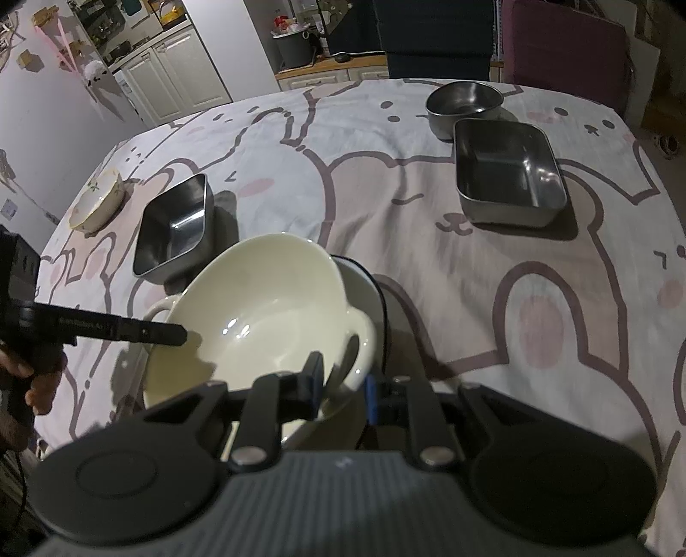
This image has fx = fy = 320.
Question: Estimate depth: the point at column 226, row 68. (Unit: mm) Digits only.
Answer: 1803

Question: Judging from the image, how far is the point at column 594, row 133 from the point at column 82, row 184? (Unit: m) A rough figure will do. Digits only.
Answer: 1.46

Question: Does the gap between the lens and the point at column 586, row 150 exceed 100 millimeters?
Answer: yes

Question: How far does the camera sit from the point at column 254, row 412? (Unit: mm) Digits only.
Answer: 72

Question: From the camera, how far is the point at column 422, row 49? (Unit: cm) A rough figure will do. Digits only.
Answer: 83

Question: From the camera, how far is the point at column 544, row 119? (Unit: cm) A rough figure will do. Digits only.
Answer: 34

